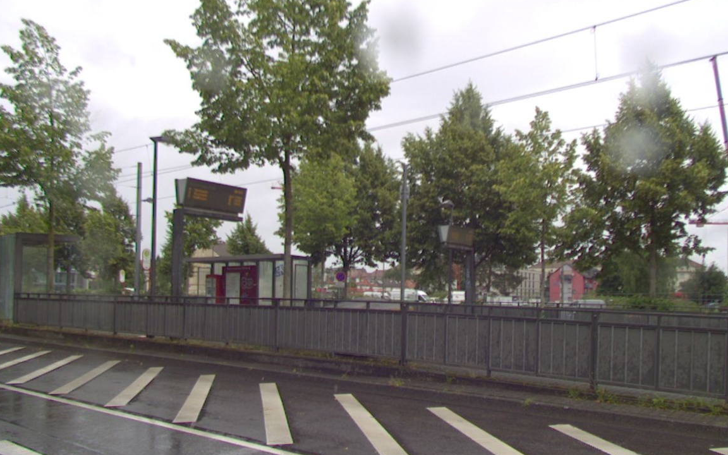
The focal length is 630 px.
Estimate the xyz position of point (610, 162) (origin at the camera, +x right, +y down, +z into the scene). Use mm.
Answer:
(11143, -2855, 28871)

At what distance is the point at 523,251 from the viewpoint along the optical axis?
121ft

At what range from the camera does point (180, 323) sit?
42.9 feet

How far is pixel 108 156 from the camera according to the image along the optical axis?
1852 centimetres

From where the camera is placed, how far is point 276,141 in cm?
1081

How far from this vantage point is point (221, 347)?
1198 cm

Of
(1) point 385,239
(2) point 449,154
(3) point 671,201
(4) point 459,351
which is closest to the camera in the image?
(4) point 459,351

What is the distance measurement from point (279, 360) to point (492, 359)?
4.03 meters

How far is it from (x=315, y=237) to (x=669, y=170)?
1555 cm

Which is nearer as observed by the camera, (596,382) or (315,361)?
(596,382)

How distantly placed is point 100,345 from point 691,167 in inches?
1084

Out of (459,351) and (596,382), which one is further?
(459,351)

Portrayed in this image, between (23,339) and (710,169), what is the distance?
27.9 meters

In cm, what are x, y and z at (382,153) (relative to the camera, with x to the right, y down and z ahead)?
(126, -485, 4324)

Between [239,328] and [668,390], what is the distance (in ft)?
24.8

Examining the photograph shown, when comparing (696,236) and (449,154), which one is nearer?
(696,236)

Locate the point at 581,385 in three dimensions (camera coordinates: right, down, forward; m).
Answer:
(2.72, 1.92, 7.75)

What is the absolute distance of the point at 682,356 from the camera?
22.5 feet

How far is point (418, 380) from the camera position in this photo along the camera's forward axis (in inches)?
349

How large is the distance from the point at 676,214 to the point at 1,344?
28514 mm

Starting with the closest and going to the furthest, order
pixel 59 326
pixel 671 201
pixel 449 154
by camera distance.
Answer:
pixel 59 326 < pixel 671 201 < pixel 449 154

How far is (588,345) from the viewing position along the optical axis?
7.54 meters

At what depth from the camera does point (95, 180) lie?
18.1 metres
